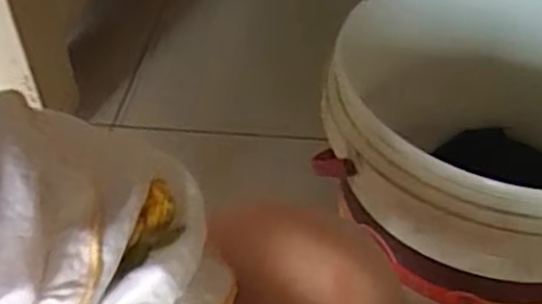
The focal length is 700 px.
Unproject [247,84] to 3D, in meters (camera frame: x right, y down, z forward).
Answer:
(-0.038, -0.118, 1.242)

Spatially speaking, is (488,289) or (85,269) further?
(488,289)

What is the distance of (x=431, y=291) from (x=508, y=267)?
0.259ft

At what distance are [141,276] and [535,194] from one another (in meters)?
0.28

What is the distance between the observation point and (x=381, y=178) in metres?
0.50

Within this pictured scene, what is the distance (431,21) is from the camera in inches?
25.74

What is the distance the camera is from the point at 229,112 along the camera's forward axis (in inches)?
50.11

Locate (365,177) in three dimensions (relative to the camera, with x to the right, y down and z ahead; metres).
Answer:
(0.070, 0.019, 0.514)

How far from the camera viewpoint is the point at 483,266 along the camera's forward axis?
1.618 ft

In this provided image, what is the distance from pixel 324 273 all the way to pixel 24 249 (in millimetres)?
132

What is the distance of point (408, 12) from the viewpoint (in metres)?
0.65

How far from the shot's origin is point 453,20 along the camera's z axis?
0.65m

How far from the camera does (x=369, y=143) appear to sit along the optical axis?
0.51 metres

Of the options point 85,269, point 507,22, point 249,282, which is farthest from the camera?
point 507,22

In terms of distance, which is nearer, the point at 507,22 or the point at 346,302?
the point at 346,302

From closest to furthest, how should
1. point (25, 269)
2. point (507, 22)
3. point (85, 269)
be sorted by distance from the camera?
1. point (25, 269)
2. point (85, 269)
3. point (507, 22)

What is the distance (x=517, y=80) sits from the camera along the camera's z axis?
0.69 metres

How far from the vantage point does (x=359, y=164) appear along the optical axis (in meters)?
0.51

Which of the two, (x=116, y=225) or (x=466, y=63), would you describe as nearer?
(x=116, y=225)

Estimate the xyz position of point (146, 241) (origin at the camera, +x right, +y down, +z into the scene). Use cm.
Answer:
(-4.6, 3.4, 27.4)

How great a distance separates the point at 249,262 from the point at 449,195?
0.20 m

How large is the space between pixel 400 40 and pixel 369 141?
0.713ft

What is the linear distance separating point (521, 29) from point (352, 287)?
0.42 metres
